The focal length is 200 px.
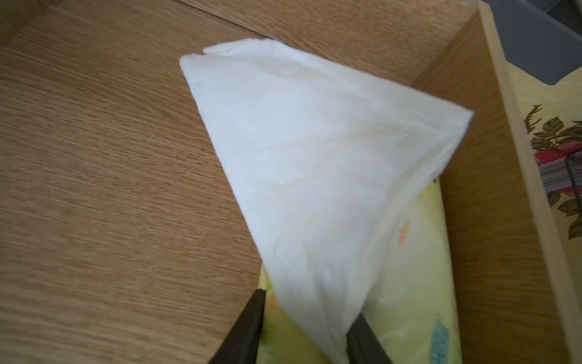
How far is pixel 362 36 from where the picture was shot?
0.553 ft

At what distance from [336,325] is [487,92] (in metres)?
0.141

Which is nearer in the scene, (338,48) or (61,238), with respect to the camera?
(61,238)

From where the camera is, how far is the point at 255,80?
0.111 m

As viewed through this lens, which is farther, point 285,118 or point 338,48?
point 338,48

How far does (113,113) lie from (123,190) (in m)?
0.050

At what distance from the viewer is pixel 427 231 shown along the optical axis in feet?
0.327

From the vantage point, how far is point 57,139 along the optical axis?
0.121 meters

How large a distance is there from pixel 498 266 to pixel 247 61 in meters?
0.162

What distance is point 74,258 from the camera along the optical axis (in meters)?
0.105

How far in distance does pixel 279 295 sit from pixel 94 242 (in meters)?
0.106

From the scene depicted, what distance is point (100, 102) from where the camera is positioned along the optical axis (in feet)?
0.437

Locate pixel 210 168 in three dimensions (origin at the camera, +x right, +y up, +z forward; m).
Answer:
(-0.056, 0.009, 0.132)

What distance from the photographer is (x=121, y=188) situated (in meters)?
0.121

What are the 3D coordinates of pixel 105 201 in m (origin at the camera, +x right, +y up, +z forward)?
(-0.110, -0.010, 0.117)

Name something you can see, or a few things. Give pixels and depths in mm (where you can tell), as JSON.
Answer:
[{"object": "top-tier pack", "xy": [409, 284]}, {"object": "white tissue", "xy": [314, 157], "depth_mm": 89}]

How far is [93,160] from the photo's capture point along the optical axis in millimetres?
122

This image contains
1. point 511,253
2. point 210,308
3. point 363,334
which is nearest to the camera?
point 363,334
